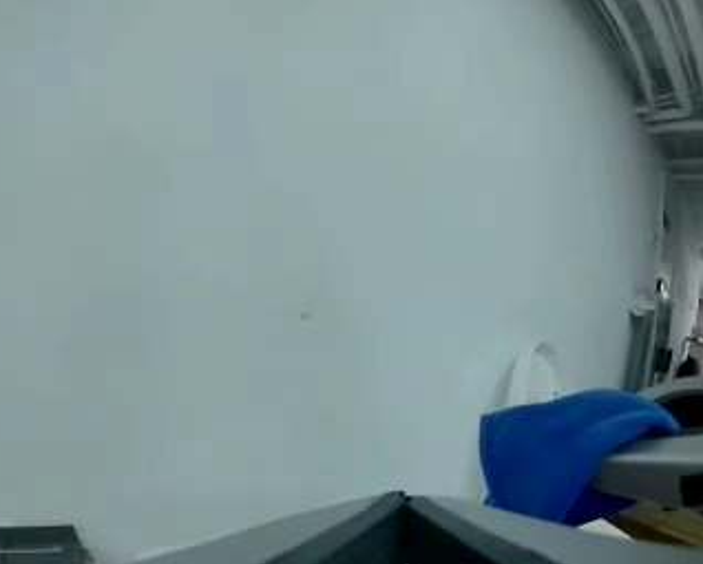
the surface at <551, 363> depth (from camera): 96.4cm
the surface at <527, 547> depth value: 5.6cm
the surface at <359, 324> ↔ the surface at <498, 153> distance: 62.7cm
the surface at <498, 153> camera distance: 86.0cm
